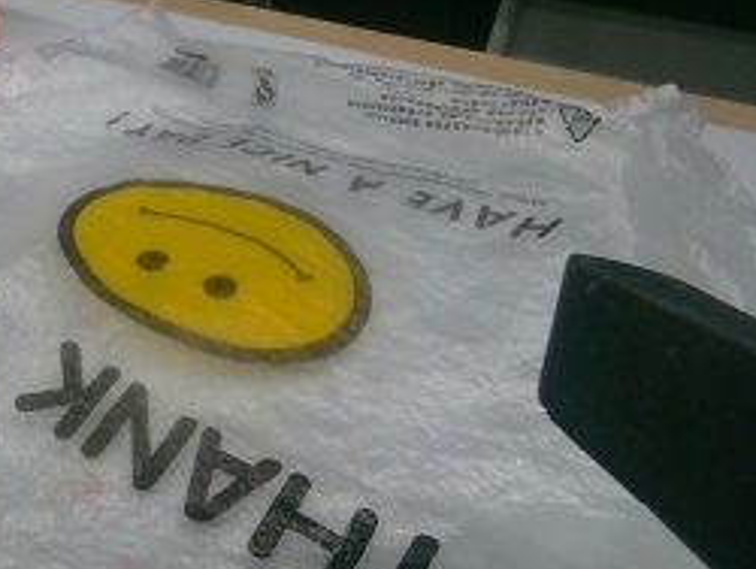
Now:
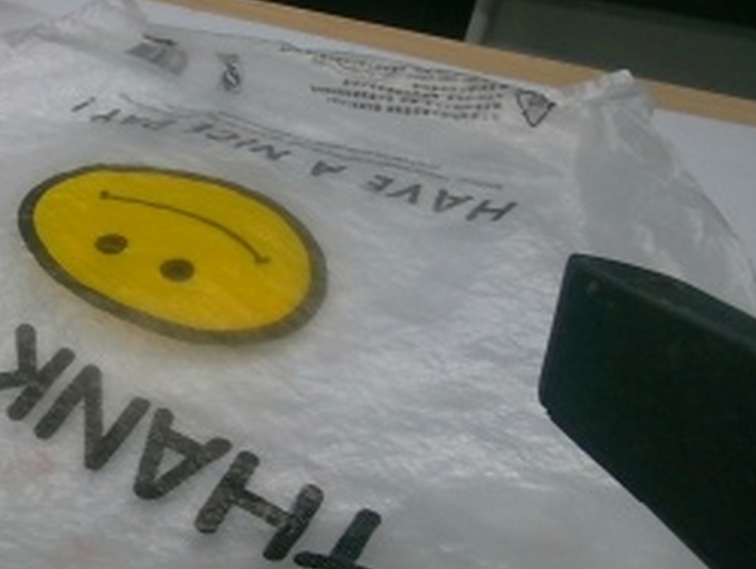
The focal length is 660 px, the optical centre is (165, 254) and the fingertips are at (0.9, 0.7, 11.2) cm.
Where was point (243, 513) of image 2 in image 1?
[297, 536]
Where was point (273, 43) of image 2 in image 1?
[308, 58]
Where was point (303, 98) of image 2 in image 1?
[340, 113]
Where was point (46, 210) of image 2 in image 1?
[86, 225]
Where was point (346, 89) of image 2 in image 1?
[383, 104]
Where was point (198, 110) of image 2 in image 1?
[233, 125]
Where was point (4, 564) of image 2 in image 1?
out of view
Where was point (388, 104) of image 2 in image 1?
[427, 119]
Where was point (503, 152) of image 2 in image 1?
[547, 168]
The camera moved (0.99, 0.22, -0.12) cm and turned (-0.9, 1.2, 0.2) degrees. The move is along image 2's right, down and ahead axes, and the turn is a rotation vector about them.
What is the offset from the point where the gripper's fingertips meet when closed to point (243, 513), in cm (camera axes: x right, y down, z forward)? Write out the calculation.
Match in image 1: (297, 536)
Lens distortion: small
With the camera's turn undone = (297, 536) rotated by (0.9, -1.2, -0.2) degrees = (283, 522)
Parallax in x = 283 - 243 = 40 px
Pixels from centre = 283 - 165 = 118 px
Depth = (focal length × move right - pixels from centre × move ahead) / parallax = (660 × 0.99 - 118 × (-0.12)) / 40 = (653.4 - (-14.16)) / 40 = 667.56 / 40 = 16.7 cm
Right of the camera = (x - centre x) × depth / focal length = (243 - 165) × 16.7 / 660 = 2.0 cm
Down from the camera = (y - centre y) × depth / focal length = (513 - 254) × 16.7 / 660 = 6.6 cm
From the fingertips = (right, down, depth) - fingertips = (2.0, 6.6, 16.7) - (0.9, 0.7, 11.2) = (1.1, 5.9, 5.5) cm
If I closed now, would that point be between the fingertips? no
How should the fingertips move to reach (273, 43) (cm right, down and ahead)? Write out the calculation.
Match in image 1: (308, 58)
Lens distortion: small
With the camera's turn undone = (308, 58) rotated by (0.9, -1.2, -0.2) degrees = (294, 47)
Parallax in x = 294 - 273 = 21 px
Pixels from centre = 294 - 165 = 129 px
Depth = (focal length × move right - pixels from centre × move ahead) / parallax = (660 × 0.99 - 129 × (-0.12)) / 21 = (653.4 - (-15.48)) / 21 = 668.88 / 21 = 31.9 cm
Right of the camera = (x - centre x) × depth / focal length = (273 - 165) × 31.9 / 660 = 5.2 cm
Down from the camera = (y - centre y) × depth / focal length = (43 - 254) × 31.9 / 660 = -10.2 cm
From the fingertips = (right, down, depth) - fingertips = (5.2, -10.2, 31.9) - (0.9, 0.7, 11.2) = (4.3, -10.9, 20.7) cm
If I closed now, would that point be between the fingertips? no
